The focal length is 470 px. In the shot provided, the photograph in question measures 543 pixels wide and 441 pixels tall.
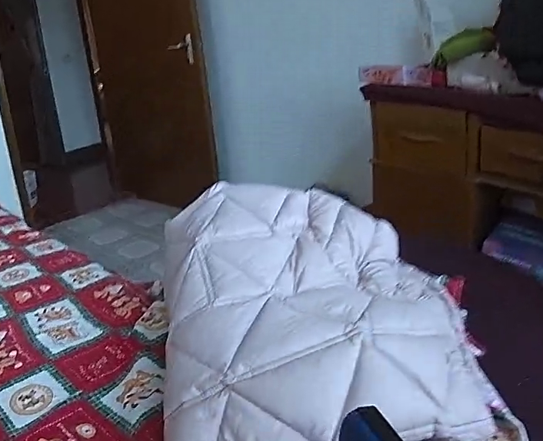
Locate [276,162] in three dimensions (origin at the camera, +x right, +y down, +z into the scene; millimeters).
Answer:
(31, -296, 2419)

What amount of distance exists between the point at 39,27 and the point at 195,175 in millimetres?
1703

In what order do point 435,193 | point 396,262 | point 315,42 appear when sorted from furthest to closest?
point 315,42 > point 435,193 > point 396,262

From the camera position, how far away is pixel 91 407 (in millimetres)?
442

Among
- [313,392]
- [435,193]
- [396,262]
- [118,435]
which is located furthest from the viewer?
[435,193]

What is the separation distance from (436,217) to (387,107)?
347 mm

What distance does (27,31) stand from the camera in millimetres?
2879

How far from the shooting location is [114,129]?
3.058 metres

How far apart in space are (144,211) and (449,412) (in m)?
2.631

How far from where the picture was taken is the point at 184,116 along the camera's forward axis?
101.64 inches

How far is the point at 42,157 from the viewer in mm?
3199

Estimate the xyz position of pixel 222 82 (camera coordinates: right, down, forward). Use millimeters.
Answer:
(-235, -739, 2451)

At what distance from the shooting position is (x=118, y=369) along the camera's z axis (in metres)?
0.501

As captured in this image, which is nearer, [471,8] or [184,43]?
[471,8]

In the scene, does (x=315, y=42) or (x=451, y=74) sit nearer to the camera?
(x=451, y=74)

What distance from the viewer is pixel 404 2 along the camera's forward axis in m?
1.663

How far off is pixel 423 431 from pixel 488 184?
102.6 centimetres

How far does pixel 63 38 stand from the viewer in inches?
123.19

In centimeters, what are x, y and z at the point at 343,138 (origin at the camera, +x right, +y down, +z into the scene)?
(33.4, -36.7, 210.2)

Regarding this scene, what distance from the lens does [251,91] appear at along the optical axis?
2347mm

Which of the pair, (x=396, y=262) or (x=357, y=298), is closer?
(x=357, y=298)

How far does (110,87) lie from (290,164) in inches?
55.34

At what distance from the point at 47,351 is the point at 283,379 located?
0.351 meters
